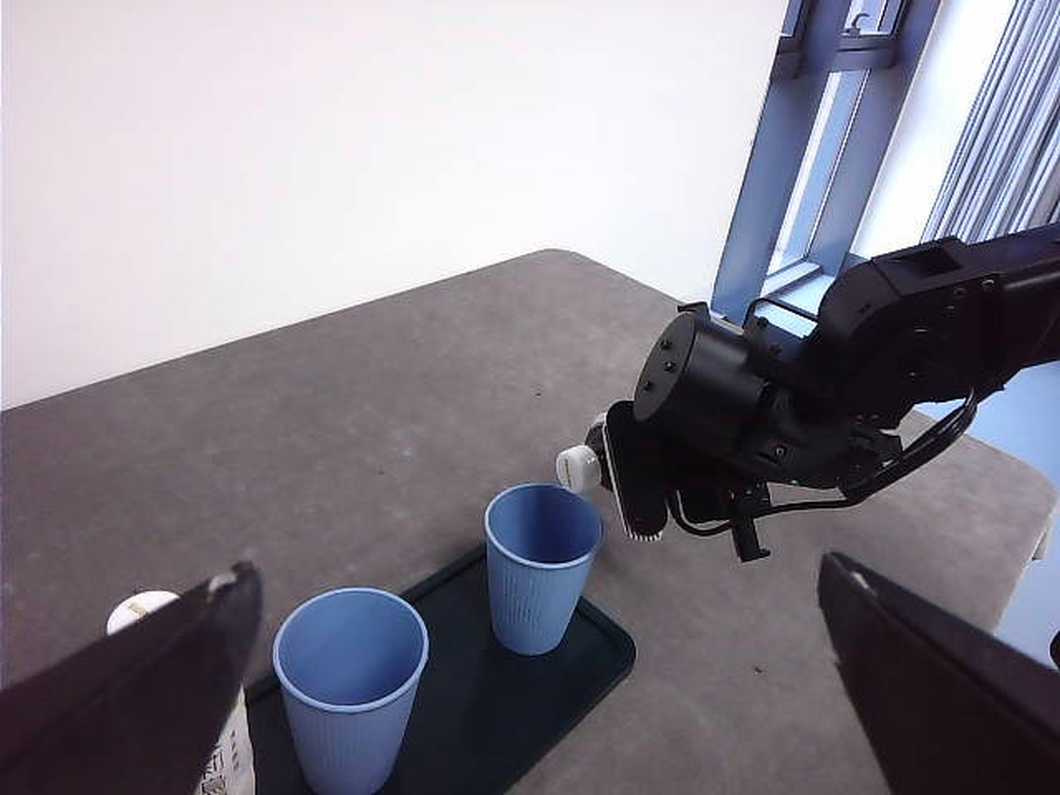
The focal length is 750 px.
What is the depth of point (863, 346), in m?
0.36
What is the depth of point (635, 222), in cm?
144.7
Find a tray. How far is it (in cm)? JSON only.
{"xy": [491, 711], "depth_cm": 52.4}
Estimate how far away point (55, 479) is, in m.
0.66
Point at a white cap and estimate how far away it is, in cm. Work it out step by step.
Position in the image: (580, 472)
Edge pixels: (570, 449), (587, 489)
Size in the image = √((587 − 570)² + (489 − 449)²) = 43 px
Physical size ≈ 3.1 cm
Depth = focal length × physical size ÷ size in the image = 750 × 3.1 ÷ 43 = 54.1 cm
